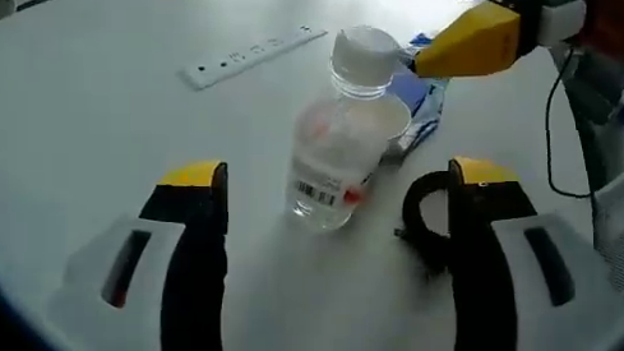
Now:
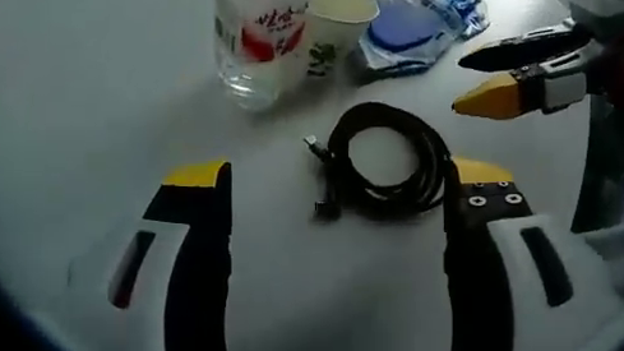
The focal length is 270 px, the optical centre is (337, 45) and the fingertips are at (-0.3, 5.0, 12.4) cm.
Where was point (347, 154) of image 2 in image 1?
[421, 216]
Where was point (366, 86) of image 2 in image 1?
[402, 166]
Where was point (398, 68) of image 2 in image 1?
[418, 137]
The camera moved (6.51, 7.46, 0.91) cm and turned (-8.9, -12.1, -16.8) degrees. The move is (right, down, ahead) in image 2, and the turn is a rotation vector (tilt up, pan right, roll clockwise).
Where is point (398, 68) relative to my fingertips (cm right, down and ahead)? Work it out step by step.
Match in image 1: (418, 137)
Lens distortion: too large to triangulate
Depth by eye ≈ 28.7 cm
Right of the camera = (x - centre x) × depth / focal length = (398 - 337) × 28.7 / 270 = 6.5 cm
Down from the camera = (y - centre y) × depth / focal length = (68 - 45) × 28.7 / 270 = 2.4 cm
Offset = (right, down, depth) - fingertips = (6.5, 2.4, 28.7) - (-0.3, 5.0, 12.4) = (6.8, -2.6, 16.3) cm
Would closing now pinch that exact spot? no
